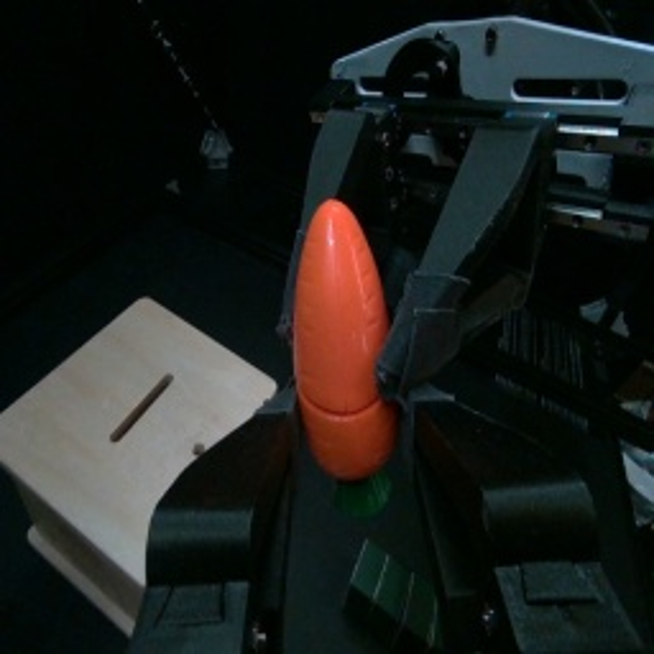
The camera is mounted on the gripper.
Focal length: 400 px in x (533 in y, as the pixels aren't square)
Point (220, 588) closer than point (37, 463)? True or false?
True

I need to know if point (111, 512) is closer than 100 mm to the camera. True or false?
False

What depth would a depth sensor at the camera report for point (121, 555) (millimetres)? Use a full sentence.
The camera sees point (121, 555) at a depth of 279 mm.

